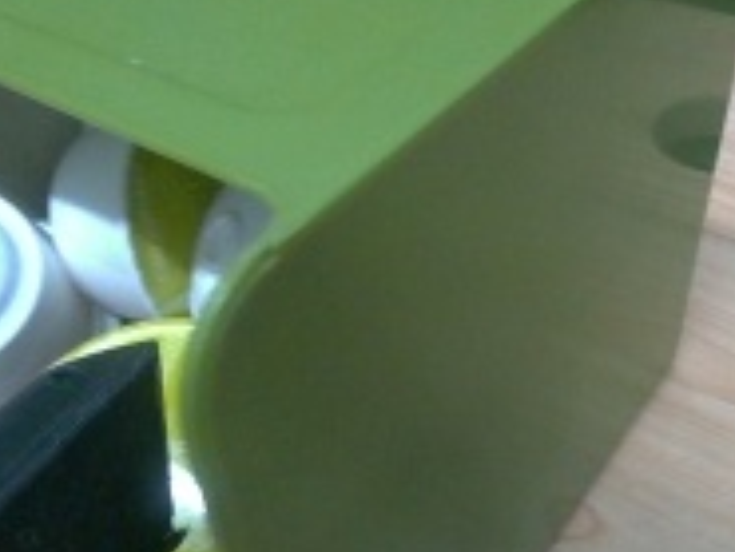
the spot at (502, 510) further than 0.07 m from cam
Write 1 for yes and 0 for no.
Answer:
1
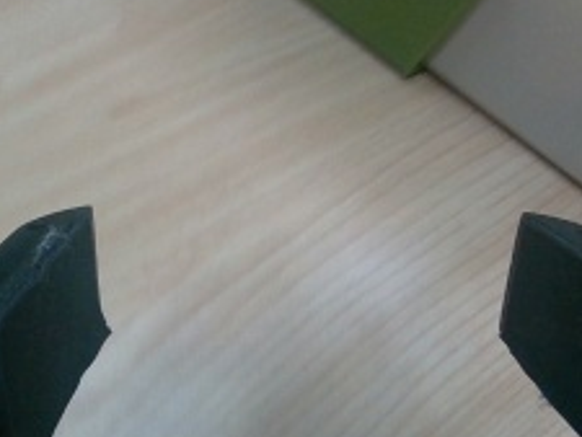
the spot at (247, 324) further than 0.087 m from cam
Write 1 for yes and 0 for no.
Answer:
1
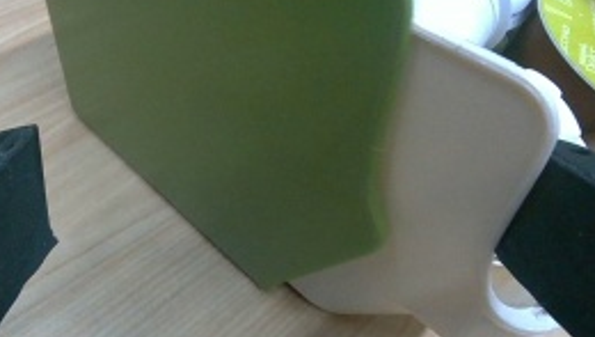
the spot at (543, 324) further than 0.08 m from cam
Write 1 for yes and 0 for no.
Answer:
1
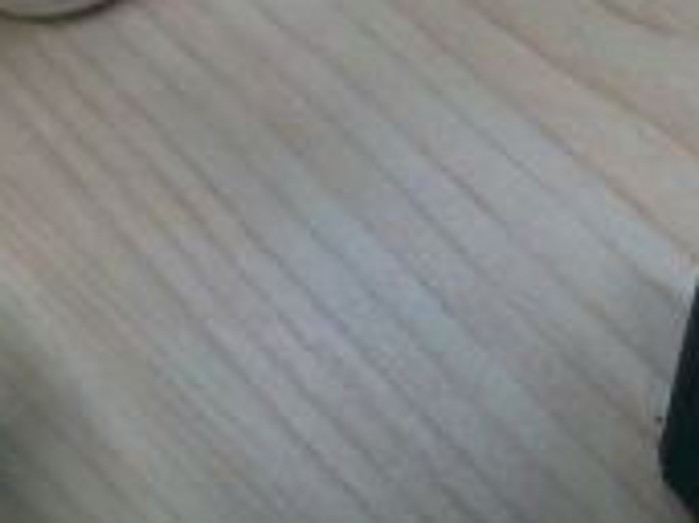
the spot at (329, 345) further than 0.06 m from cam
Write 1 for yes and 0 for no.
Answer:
1
